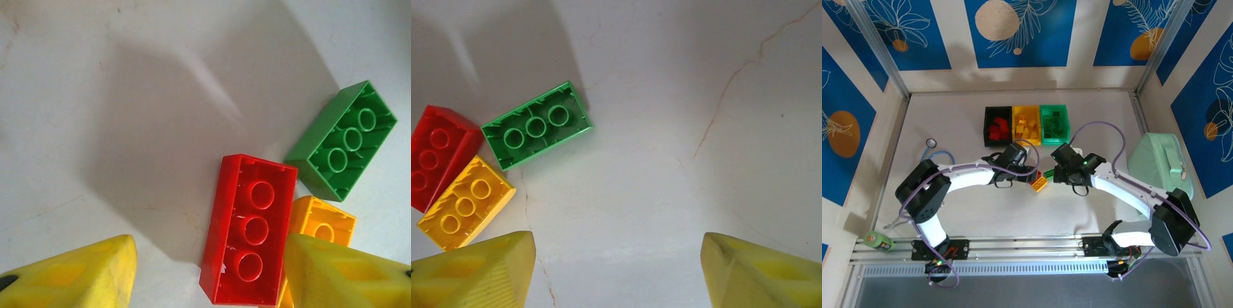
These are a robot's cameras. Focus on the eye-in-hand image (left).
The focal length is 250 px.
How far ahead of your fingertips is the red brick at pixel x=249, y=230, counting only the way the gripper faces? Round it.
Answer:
2 cm.
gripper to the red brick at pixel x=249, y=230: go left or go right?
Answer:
Right.
